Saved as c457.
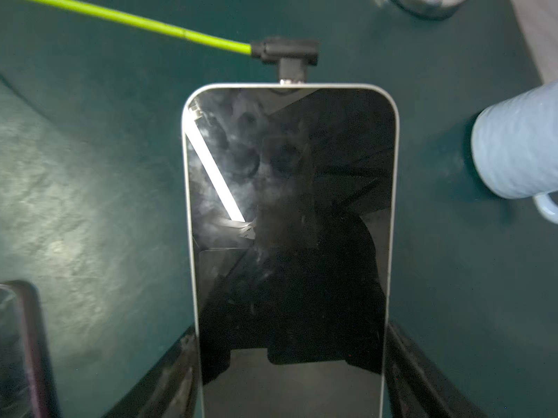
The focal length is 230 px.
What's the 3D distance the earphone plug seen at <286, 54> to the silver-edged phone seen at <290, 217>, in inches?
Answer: Somewhere around 2.1 inches.
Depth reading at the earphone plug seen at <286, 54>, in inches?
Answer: Maybe 3.3 inches.
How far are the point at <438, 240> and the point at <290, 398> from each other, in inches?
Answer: It comes to 8.8 inches.
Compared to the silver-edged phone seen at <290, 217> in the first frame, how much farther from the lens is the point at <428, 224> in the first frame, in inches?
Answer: That's about 6.2 inches.
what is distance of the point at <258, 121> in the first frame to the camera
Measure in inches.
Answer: Roughly 3.0 inches.
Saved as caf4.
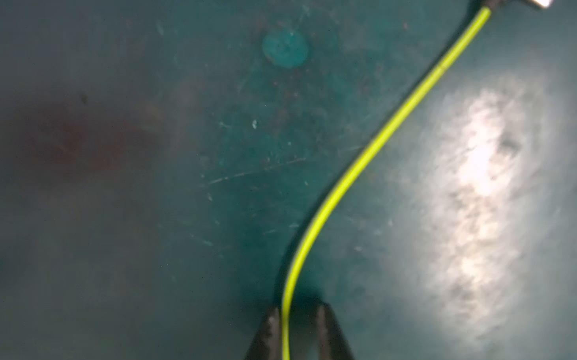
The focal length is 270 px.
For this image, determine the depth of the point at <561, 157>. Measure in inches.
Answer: Looks like 3.3 inches.
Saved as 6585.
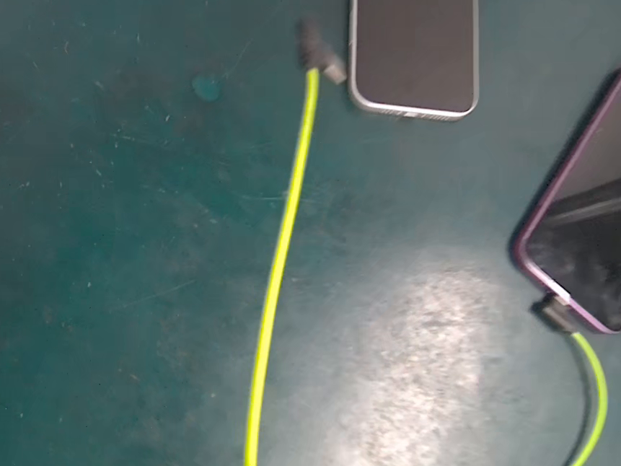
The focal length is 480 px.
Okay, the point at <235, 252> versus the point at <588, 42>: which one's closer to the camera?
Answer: I'd say the point at <235, 252>.
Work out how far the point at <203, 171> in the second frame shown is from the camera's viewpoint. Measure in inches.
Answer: Somewhere near 3.7 inches.
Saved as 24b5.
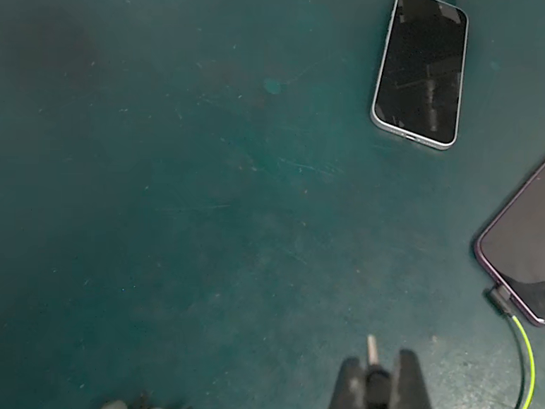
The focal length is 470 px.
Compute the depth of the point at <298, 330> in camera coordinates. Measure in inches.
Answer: Its depth is about 11.5 inches.
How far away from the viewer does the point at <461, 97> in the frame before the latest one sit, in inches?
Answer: It's about 11.3 inches away.
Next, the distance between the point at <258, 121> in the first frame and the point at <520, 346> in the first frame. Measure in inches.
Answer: About 14.6 inches.
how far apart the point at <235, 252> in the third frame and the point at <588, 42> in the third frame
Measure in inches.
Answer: About 9.7 inches, straight-line.
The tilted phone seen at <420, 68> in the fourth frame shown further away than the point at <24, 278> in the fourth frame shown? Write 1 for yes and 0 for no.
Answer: 1
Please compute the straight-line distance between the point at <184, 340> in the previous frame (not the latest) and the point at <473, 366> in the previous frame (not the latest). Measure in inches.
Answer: They're about 5.9 inches apart.
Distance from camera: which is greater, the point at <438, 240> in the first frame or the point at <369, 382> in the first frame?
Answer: The point at <438, 240> in the first frame lies farther out.
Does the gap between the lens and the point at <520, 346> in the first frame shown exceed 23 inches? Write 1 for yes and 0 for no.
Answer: 0
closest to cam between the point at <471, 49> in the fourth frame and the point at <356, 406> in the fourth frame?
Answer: The nearer one is the point at <356, 406> in the fourth frame.
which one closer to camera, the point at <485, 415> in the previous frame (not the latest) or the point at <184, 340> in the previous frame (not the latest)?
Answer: The point at <184, 340> in the previous frame (not the latest).
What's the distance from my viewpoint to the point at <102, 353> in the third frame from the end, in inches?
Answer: Roughly 4.2 inches.
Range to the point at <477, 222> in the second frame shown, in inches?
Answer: I'd say 3.5 inches.
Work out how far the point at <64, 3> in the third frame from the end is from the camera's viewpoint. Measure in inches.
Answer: Approximately 3.5 inches.
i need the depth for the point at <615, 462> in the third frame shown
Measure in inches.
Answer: Estimated at 10.9 inches.
